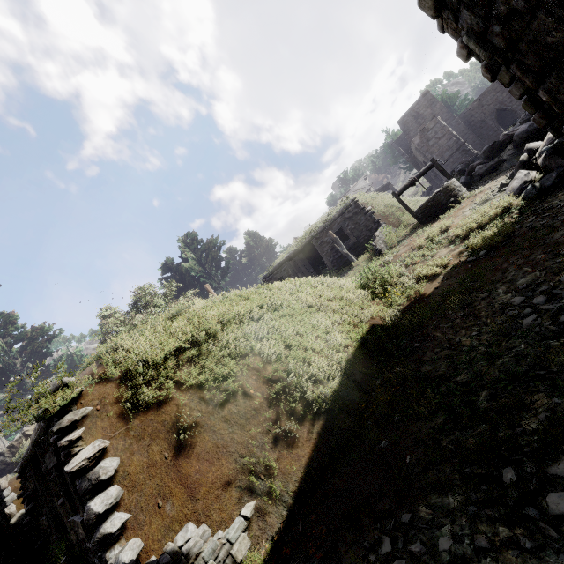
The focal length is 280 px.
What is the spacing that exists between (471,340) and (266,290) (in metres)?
4.47

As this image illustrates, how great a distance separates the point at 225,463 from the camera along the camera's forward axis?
3691 millimetres

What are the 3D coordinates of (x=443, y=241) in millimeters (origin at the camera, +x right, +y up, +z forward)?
(4776, 1184, 8328)

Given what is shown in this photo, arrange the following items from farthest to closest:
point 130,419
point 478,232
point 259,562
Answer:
point 478,232
point 130,419
point 259,562

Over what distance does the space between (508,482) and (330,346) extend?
11.3 feet

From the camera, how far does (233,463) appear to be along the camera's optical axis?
12.1 ft

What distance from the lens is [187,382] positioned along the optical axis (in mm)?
4348

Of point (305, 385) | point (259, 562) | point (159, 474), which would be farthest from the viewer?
point (305, 385)

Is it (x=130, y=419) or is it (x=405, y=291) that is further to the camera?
(x=405, y=291)

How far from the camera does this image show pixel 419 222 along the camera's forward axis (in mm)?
11992

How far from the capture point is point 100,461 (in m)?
3.35

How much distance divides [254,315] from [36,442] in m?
4.90

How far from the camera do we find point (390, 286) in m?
7.92

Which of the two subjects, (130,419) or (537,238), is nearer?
(130,419)

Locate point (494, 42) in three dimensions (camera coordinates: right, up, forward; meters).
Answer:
(2.38, 2.67, 3.15)

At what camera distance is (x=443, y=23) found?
690 cm

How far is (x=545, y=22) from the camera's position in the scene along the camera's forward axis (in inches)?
92.6

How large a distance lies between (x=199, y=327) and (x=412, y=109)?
3765cm

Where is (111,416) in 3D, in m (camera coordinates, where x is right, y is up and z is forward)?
(-2.25, -1.77, 3.71)

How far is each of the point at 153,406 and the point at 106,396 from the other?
25.0 inches

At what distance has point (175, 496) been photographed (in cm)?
341

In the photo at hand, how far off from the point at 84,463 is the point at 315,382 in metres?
3.22

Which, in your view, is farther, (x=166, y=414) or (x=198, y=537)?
(x=166, y=414)
